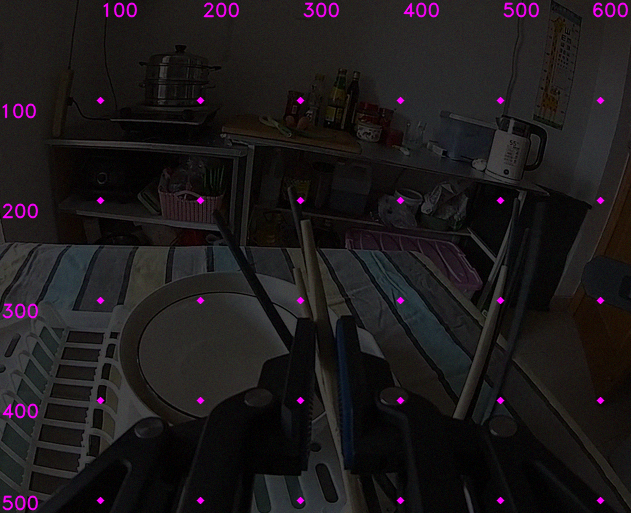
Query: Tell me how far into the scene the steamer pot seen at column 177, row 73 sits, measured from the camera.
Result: 1.022 metres.
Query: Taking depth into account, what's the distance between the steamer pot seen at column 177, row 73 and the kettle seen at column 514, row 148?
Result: 1.207 metres.
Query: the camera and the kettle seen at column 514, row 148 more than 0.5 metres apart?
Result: Yes.
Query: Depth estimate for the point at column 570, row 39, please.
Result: 1.234 metres.
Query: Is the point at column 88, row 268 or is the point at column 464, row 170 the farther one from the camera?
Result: The point at column 464, row 170.
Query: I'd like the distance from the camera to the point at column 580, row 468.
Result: 0.215 metres.
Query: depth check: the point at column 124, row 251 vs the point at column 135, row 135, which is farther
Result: The point at column 135, row 135.
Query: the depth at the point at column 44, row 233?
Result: 1.020 metres.
